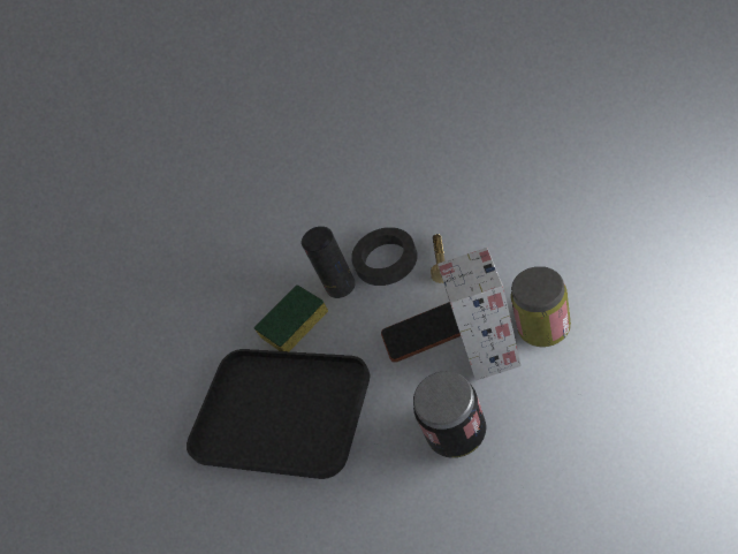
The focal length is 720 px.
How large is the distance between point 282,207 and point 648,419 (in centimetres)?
80.4

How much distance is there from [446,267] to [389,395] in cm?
24.6

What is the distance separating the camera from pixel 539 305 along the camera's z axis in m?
0.998

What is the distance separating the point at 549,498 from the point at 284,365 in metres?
0.476

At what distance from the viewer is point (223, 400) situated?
1.179m

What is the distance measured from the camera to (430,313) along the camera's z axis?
116.4 cm

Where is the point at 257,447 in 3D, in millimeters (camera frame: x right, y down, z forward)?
(-169, 259, 1105)

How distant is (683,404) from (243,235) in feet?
2.807

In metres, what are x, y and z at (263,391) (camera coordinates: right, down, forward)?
(-0.170, 0.183, 1.169)

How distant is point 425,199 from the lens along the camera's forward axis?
1.344m

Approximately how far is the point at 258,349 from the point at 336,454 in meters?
0.260

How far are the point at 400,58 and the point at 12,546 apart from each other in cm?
121.9

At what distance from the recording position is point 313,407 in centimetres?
112.2

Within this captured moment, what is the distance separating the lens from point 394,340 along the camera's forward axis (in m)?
1.151

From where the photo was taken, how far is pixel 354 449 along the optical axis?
1058mm

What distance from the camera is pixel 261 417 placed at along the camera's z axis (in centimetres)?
113.7

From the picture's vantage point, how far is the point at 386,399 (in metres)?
1.097

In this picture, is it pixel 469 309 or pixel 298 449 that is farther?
pixel 298 449

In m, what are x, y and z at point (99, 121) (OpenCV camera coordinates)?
(-0.668, -0.386, 1.837)
